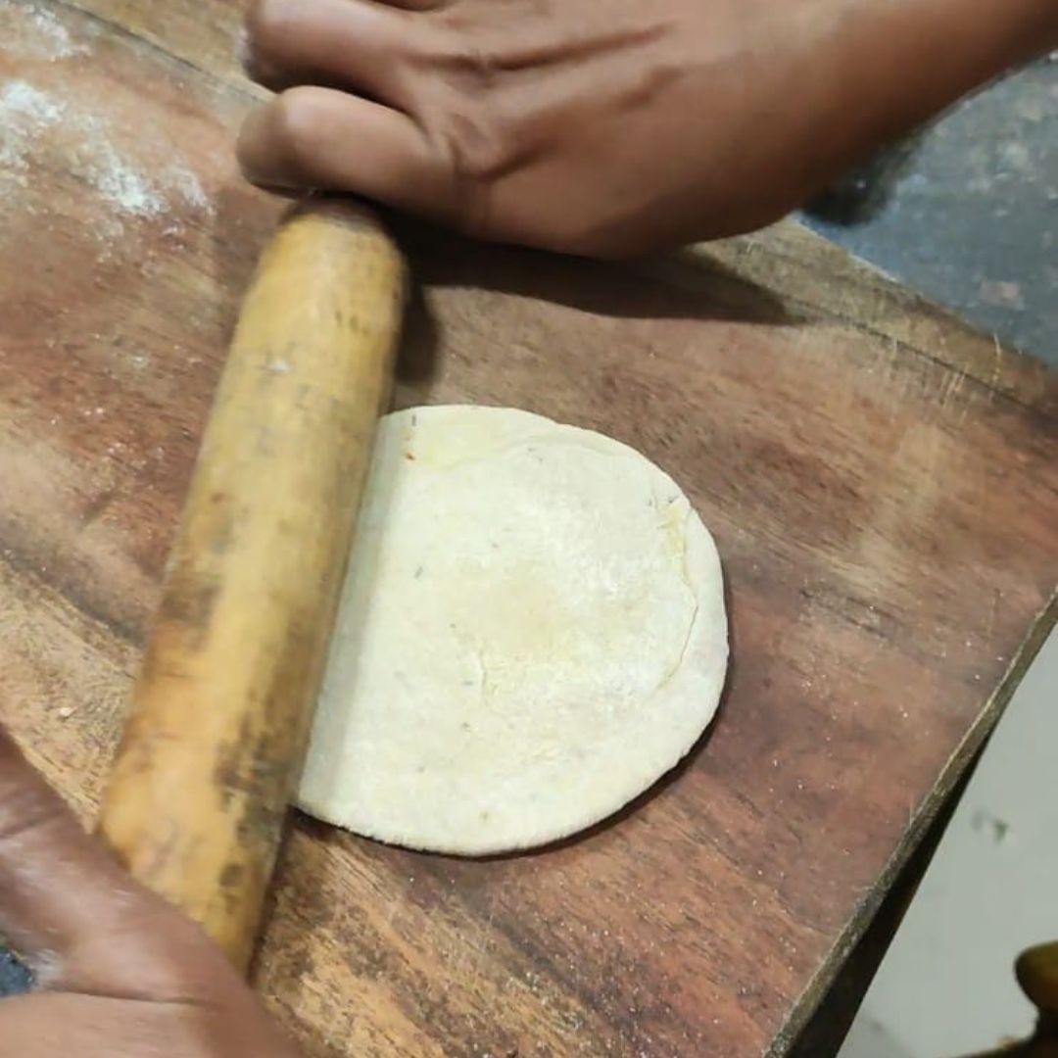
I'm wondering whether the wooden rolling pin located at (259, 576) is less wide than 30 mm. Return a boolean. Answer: false
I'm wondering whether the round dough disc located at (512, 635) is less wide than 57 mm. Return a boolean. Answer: false
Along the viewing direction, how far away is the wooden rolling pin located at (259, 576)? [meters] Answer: 0.561 m
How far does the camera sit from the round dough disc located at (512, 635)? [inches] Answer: 23.5 in
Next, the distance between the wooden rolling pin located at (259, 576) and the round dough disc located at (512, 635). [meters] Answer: 0.085 m
